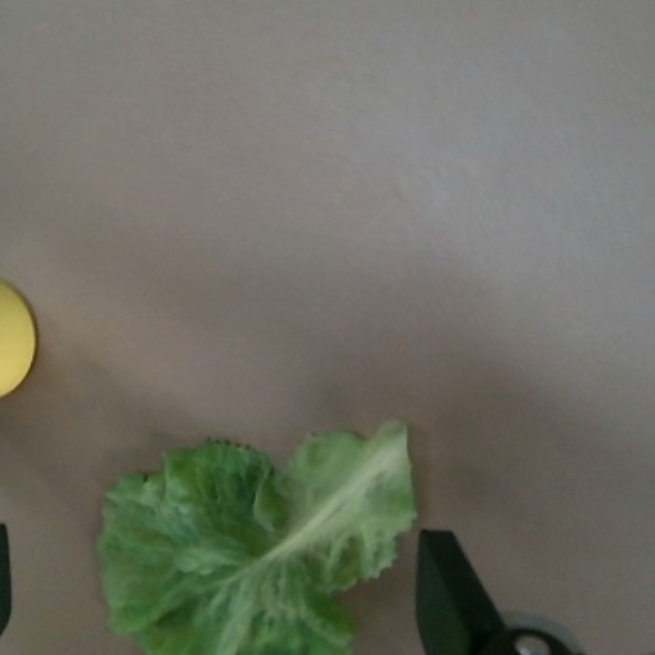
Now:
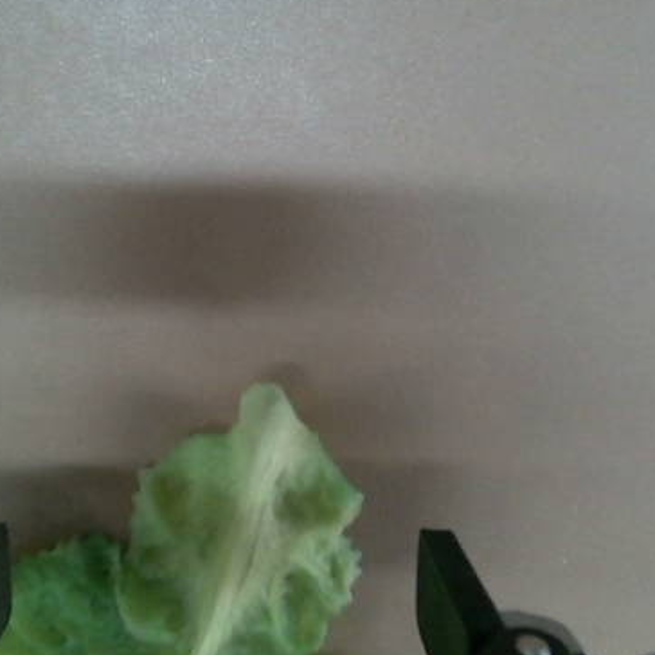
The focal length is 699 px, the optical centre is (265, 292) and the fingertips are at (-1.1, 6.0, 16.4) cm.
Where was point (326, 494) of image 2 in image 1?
[398, 500]
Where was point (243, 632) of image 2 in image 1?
[310, 552]
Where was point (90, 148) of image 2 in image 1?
[380, 255]
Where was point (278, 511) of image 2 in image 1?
[368, 493]
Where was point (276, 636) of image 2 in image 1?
[326, 566]
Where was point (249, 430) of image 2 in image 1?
[377, 442]
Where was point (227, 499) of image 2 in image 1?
[345, 472]
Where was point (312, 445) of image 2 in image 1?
[406, 468]
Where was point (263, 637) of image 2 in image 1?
[318, 563]
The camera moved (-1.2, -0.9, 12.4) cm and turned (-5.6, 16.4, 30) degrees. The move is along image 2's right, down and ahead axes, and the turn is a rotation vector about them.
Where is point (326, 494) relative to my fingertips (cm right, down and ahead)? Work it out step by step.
In image 1: (398, 500)
Lens distortion: small
Corrected for the turn = (398, 500) rotated by (5.6, -16.4, -30) degrees = (269, 386)
Disparity in y = 386 - 494 = -108 px
Pixels from centre = 386 - 292 = 94 px
Depth = (focal length · move down - pixels from centre · move ahead) / disparity = (699 · (-0.9) - 94 · 12.4) / (-108) = (-629.1 - 1165.6) / (-108) = -1794.7 / (-108) = 16.6 cm
Right of the camera = (x - centre x) · depth / focal length = (326 - 265) · 16.6 / 699 = 1.4 cm
Down from the camera = (y - centre y) · depth / focal length = (494 - 292) · 16.6 / 699 = 4.8 cm
From the fingertips = (right, down, depth) - fingertips = (1.4, 4.8, 16.6) - (-1.1, 6.0, 16.4) = (2.5, -1.2, 0.2) cm
Between the fingers? maybe
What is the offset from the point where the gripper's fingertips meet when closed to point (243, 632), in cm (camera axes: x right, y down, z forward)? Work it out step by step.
In image 1: (310, 552)
Lens distortion: small
Corrected for the turn = (310, 552) rotated by (5.6, -16.4, -30) degrees = (223, 474)
Disparity in y = 474 - 632 = -158 px
Pixels from centre = 474 - 292 = 182 px
Depth = (focal length · move down - pixels from centre · move ahead) / disparity = (699 · (-0.9) - 182 · 12.4) / (-158) = (-629.1 - 2256.8) / (-158) = -2885.9 / (-158) = 18.3 cm
Right of the camera = (x - centre x) · depth / focal length = (243 - 265) · 18.3 / 699 = -0.6 cm
Down from the camera = (y - centre y) · depth / focal length = (632 - 292) · 18.3 / 699 = 8.9 cm
From the fingertips = (right, down, depth) - fingertips = (-0.6, 8.9, 18.3) - (-1.1, 6.0, 16.4) = (0.5, 2.9, 1.9) cm
Between the fingers? no
